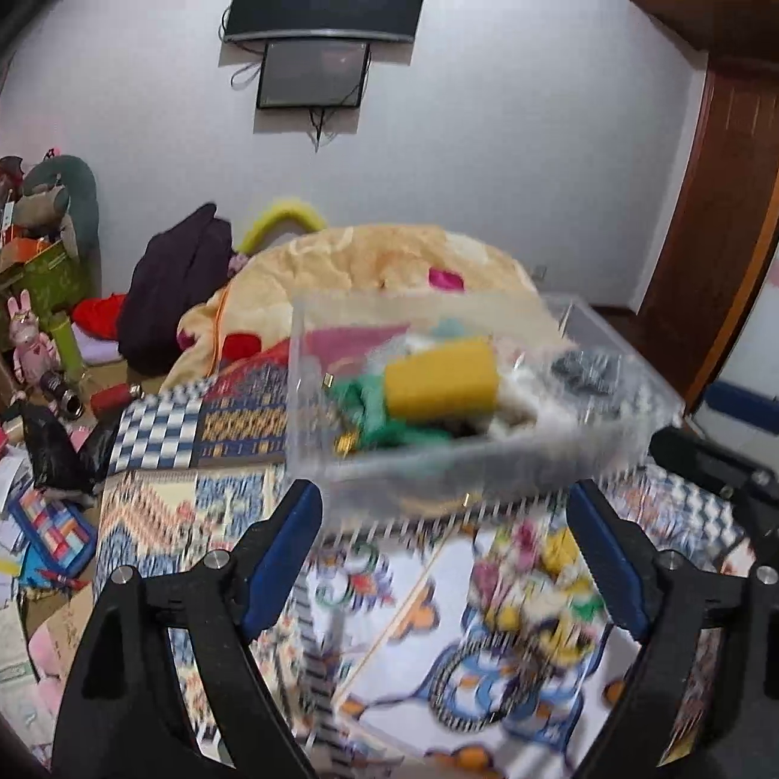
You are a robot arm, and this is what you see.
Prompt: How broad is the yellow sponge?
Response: Around 3.9 centimetres

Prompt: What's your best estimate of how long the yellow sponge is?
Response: Around 6.1 centimetres

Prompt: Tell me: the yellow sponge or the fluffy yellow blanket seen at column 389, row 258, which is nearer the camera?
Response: The yellow sponge

